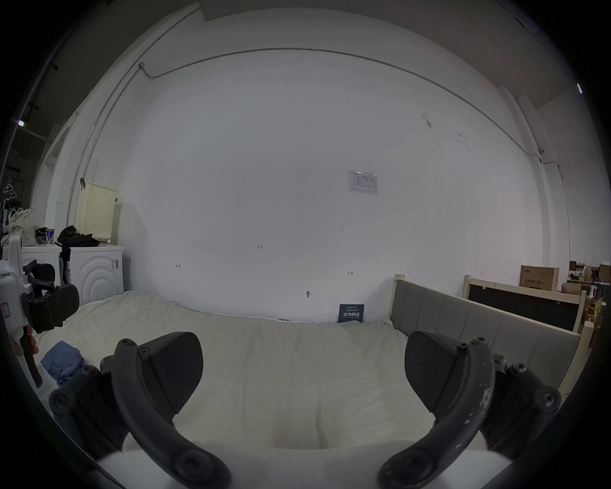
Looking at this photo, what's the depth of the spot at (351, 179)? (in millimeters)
approx. 1199 millimeters
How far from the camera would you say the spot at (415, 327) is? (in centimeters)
approx. 77.2 centimeters
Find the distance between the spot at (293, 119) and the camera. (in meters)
approx. 1.189 meters
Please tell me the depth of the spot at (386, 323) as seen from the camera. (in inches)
approx. 41.5 inches
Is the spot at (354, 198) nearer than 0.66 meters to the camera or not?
no
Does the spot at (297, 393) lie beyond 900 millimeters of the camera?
no
